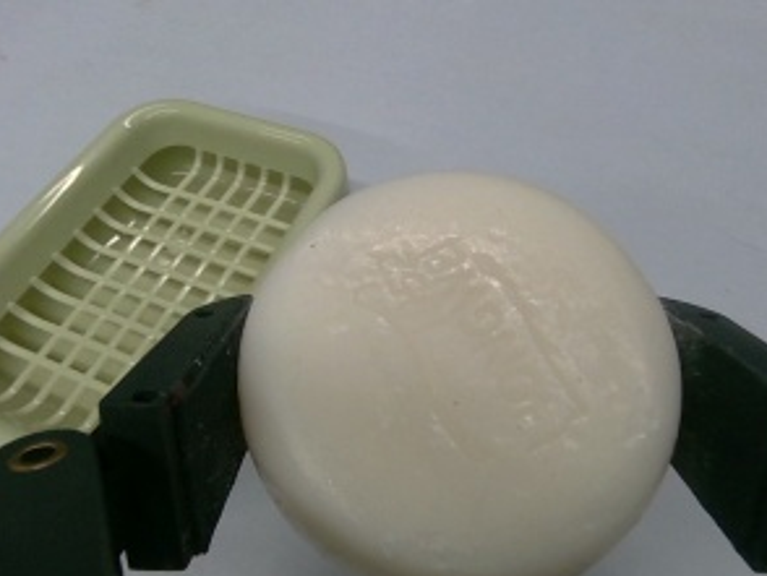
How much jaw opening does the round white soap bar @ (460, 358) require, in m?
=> 0.06 m
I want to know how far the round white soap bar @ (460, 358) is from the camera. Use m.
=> 0.08 m
